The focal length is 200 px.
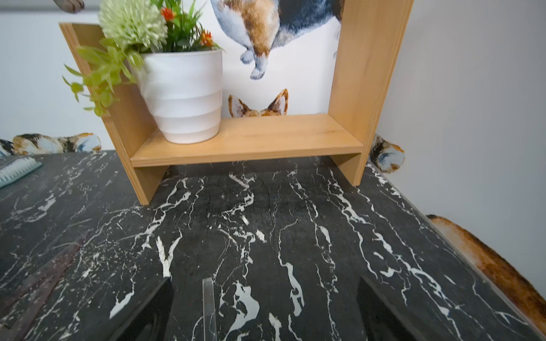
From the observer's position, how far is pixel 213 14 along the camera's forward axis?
402 millimetres

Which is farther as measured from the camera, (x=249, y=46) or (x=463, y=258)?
(x=249, y=46)

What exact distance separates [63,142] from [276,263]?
0.607 metres

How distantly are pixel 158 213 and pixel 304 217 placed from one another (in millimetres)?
221

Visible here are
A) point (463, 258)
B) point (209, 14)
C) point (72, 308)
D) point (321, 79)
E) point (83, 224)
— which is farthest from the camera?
point (321, 79)

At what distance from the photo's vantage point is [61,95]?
430 millimetres

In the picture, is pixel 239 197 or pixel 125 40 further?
pixel 239 197

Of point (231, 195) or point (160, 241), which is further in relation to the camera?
point (231, 195)

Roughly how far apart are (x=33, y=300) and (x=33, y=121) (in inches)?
18.46

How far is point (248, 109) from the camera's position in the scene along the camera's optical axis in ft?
1.653

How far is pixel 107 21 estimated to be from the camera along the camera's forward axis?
20.2cm

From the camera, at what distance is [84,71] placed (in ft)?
0.665

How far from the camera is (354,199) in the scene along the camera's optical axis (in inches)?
12.75

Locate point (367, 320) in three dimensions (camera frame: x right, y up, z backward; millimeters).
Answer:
(40, -59, -83)

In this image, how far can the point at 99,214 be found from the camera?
289mm

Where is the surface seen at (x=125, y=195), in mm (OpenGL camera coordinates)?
(-252, -39, -325)

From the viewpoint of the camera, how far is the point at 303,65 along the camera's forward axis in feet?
1.546

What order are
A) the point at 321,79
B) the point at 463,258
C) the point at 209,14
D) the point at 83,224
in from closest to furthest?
the point at 463,258 → the point at 83,224 → the point at 209,14 → the point at 321,79

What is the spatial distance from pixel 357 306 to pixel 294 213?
0.131m

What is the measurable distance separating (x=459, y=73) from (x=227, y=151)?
12.89 inches

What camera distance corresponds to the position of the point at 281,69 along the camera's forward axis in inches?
18.48

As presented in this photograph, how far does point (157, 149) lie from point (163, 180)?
8.2cm

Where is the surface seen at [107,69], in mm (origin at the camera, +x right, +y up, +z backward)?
(-174, 99, -202)
